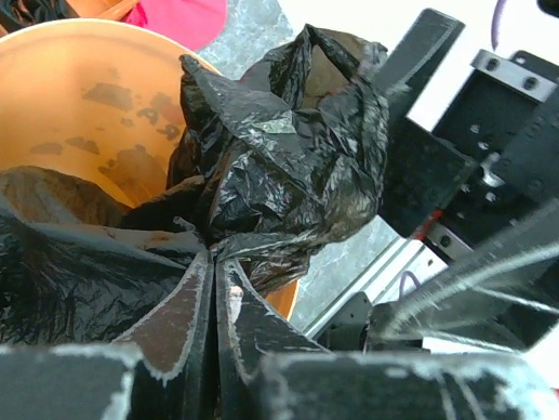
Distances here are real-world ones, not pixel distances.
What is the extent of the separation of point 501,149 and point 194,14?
0.525m

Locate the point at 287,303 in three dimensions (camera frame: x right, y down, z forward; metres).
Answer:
(0.004, 0.059, 0.299)

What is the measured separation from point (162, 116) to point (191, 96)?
19.9cm

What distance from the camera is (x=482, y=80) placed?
22.7 cm

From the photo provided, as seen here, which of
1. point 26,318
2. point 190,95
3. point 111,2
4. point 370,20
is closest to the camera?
point 190,95

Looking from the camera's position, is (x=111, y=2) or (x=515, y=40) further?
(x=515, y=40)

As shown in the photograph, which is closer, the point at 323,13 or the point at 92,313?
the point at 92,313

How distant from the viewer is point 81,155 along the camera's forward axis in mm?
422

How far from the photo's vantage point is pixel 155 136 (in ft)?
1.258

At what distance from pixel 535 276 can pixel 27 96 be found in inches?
11.64

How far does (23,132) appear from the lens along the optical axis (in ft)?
1.047

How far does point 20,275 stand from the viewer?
0.649 feet

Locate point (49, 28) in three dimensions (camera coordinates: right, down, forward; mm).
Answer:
(-127, -100, 241)

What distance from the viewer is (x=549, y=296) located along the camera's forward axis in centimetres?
19.1

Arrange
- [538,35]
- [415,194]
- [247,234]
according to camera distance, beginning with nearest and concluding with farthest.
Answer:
[247,234] → [415,194] → [538,35]

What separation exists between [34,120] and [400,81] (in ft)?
0.860

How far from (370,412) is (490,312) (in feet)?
0.606

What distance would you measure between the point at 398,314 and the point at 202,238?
73 mm

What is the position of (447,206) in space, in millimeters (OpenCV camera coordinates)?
(77, -2, 229)

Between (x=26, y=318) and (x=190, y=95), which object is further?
(x=26, y=318)

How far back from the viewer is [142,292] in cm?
16.7

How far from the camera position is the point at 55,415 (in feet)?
0.095

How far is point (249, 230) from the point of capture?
0.158 meters
